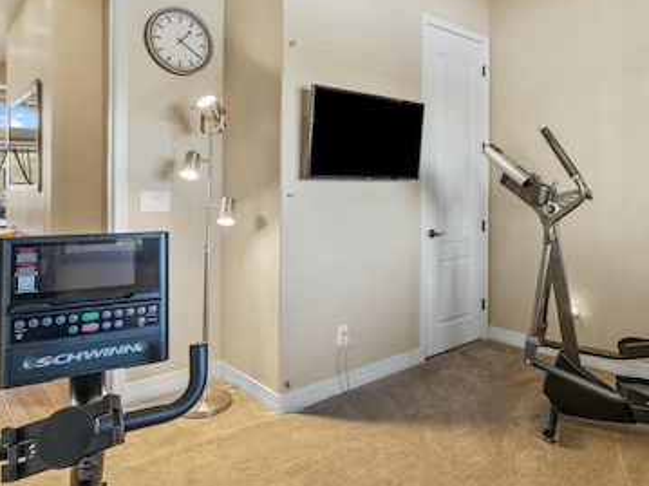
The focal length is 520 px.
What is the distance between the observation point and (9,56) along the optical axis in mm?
6234

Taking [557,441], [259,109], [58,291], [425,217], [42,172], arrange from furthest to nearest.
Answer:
[42,172] → [425,217] → [259,109] → [557,441] → [58,291]

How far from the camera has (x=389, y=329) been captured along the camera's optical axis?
11.4ft

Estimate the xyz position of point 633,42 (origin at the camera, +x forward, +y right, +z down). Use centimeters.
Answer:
(305, 202, -131)

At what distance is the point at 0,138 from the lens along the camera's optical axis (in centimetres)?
1000

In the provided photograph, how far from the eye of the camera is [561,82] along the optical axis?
347 cm

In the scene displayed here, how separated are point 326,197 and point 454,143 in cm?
129

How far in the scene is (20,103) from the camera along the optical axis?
17.2ft

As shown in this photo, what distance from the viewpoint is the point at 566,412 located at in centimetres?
262

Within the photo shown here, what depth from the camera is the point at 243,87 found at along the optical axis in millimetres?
3181

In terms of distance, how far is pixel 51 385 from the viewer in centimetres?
368

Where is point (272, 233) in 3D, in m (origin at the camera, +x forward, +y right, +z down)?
(2.99, -0.28, -0.06)

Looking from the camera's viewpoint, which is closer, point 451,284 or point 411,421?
point 411,421

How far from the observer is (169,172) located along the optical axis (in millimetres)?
3204

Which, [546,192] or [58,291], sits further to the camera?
[546,192]

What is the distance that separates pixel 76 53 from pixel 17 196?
2026 mm

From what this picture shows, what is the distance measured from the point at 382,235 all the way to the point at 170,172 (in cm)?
135

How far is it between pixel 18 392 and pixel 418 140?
2.93 m

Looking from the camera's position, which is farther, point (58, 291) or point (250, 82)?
point (250, 82)

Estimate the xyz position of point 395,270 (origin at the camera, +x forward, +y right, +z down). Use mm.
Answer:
(3464, 485, 173)

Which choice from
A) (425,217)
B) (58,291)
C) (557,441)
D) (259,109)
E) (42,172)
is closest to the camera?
(58,291)

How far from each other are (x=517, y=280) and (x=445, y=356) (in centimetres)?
82

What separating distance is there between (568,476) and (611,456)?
1.03ft
